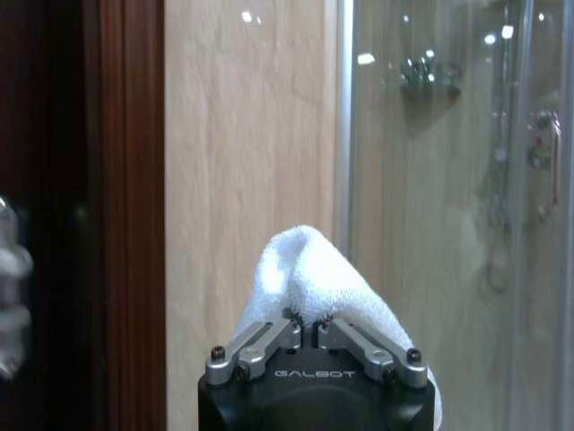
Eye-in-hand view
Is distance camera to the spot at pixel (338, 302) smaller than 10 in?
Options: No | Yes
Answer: Yes
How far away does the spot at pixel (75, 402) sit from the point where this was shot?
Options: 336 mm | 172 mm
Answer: 336 mm
